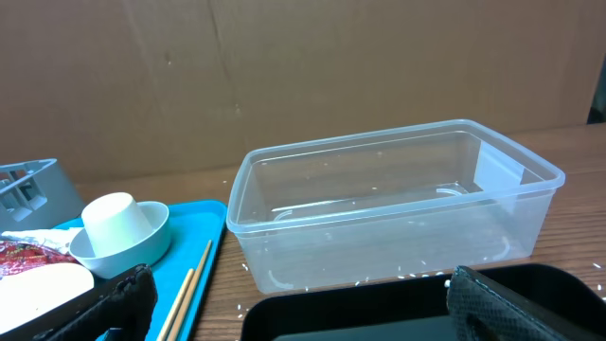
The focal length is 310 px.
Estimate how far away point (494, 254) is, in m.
0.312
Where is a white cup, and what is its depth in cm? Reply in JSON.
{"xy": [116, 224], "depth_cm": 36.0}
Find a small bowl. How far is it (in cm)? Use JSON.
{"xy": [108, 265], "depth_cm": 35.1}
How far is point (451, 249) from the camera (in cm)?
30.5
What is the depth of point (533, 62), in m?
0.537
